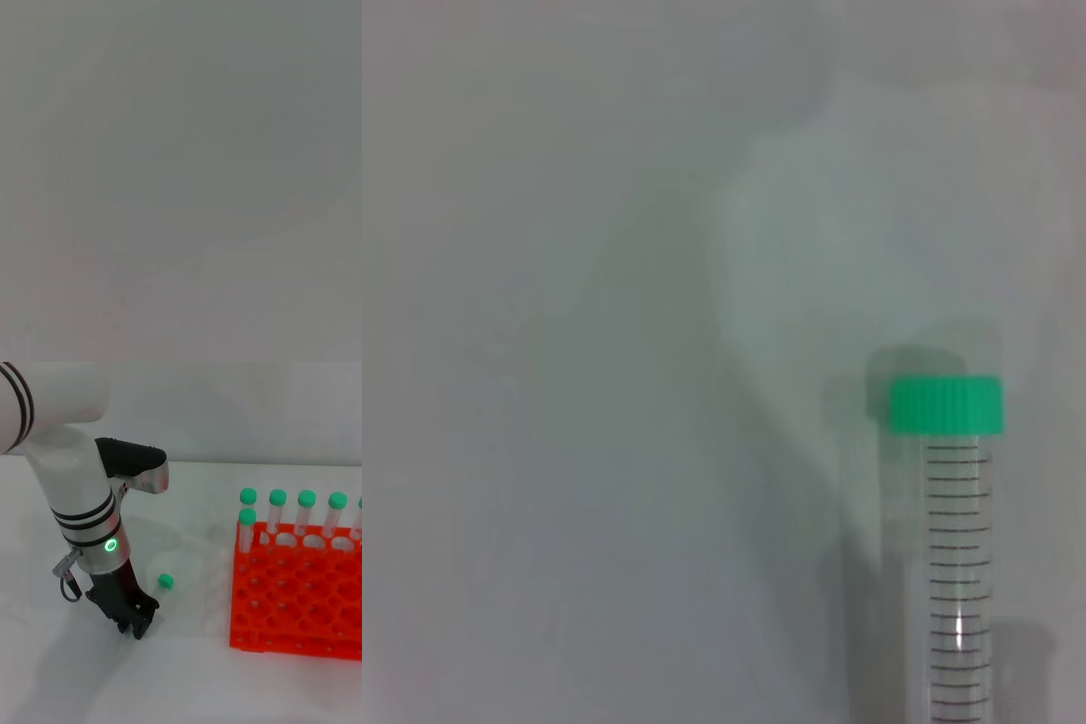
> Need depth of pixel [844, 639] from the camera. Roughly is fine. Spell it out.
seventeen centimetres
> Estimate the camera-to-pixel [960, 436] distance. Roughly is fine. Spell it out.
seventeen centimetres
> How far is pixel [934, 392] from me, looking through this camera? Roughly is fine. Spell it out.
sixteen centimetres
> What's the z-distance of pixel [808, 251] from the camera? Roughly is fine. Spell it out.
seventeen centimetres
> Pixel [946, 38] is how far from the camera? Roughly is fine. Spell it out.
eighteen centimetres
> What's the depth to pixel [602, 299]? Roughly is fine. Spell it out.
sixteen centimetres
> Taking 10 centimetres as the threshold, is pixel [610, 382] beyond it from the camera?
yep
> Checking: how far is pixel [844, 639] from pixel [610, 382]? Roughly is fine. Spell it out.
six centimetres
